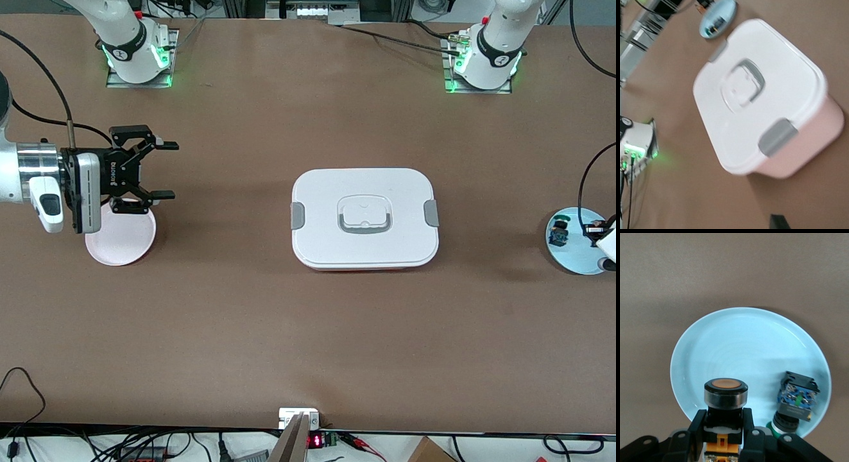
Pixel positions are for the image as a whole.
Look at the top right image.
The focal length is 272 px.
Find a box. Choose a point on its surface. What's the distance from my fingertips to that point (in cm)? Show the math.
Where the fingertips would meet: pixel (692, 220), depth ≈ 16.4 cm
Box: pixel (764, 113), depth ≈ 46.9 cm
Ahead = object depth - fingertip depth = 46.9 - 16.4 = 30.5 cm
Right of the fingertips ≈ 10.5 cm
Down from the fingertips ≈ -7.3 cm
Straight-line distance = sqrt(ahead^2 + right^2 + down^2) = sqrt(30.5^2 + 10.5^2 + (-7.3)^2) = 33.1 cm
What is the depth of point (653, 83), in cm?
129.0
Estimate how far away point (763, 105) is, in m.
0.48
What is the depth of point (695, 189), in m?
0.76
